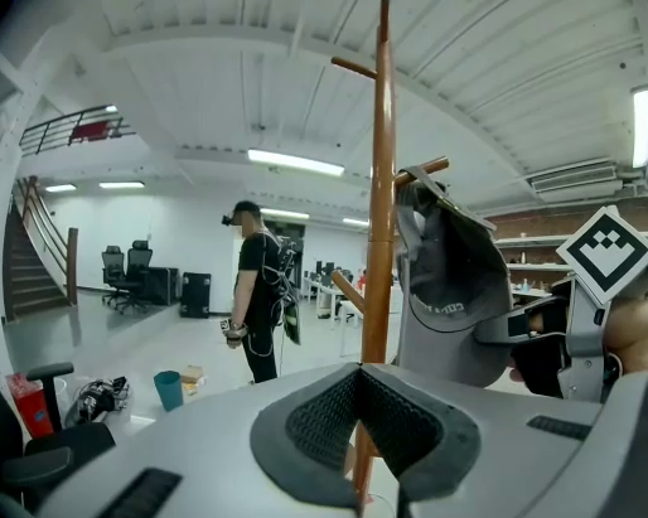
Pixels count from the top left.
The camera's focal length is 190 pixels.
**Estimate the distance between the camera and the coat stand at x=381, y=203.**
0.22 meters

**Kindly provide the distance between the coat stand at x=381, y=203 and point x=324, y=361.**
2.40 meters

**Point x=468, y=174: more than 1 meter from the lens or not? Write 1 for yes and 0 for no.**
1

